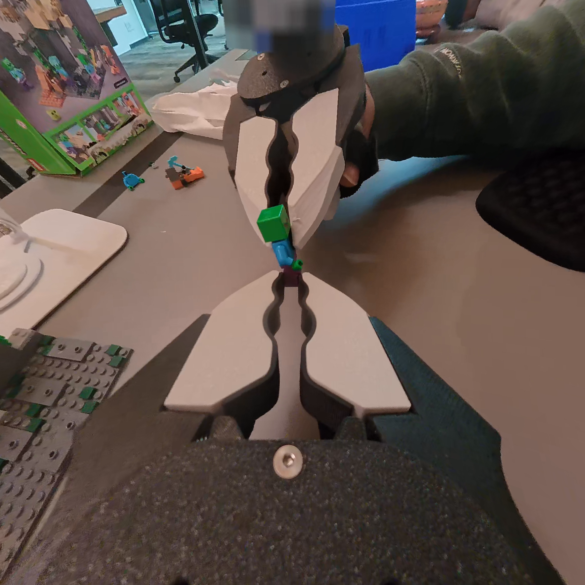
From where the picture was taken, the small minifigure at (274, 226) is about 116 mm away.
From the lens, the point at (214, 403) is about 63 mm away.
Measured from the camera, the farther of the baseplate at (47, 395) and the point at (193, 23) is the point at (193, 23).
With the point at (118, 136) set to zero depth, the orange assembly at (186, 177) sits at -88 mm.
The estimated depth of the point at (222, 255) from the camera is 246 mm.
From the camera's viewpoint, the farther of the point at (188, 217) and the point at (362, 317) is the point at (188, 217).
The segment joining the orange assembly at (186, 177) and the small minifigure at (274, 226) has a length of 268 mm.
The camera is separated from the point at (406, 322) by 185 mm.
